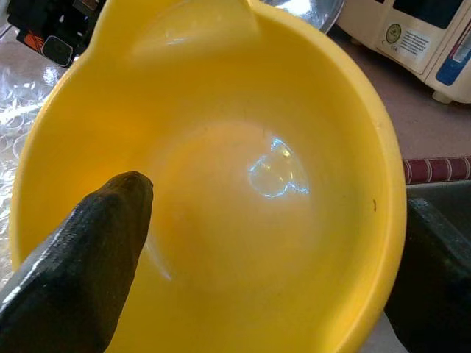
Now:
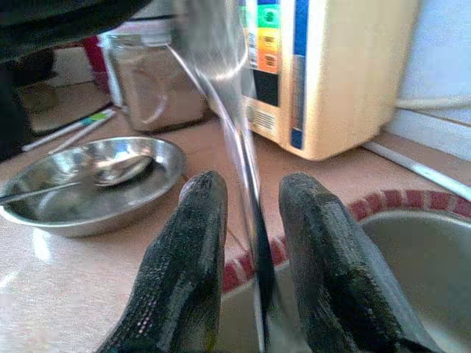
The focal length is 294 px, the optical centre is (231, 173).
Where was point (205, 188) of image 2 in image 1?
on the gripper
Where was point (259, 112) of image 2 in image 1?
[409, 33]
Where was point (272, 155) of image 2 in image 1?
[399, 87]
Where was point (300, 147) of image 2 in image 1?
[447, 83]
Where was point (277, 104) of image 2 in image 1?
[446, 26]
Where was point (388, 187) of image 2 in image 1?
out of view
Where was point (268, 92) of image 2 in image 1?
[437, 9]
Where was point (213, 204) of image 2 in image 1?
on the gripper
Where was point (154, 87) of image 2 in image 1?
out of view
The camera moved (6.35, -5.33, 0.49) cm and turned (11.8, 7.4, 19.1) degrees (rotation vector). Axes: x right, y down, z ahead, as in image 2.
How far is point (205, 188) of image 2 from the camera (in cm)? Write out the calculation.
Same point in image 1: it moves with the camera, so can't triangulate
Depth ≈ 8.6 cm
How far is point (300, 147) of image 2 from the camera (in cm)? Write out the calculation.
Same point in image 1: (447, 83)
Lens distortion: too large to triangulate
Depth ≈ 29.4 cm
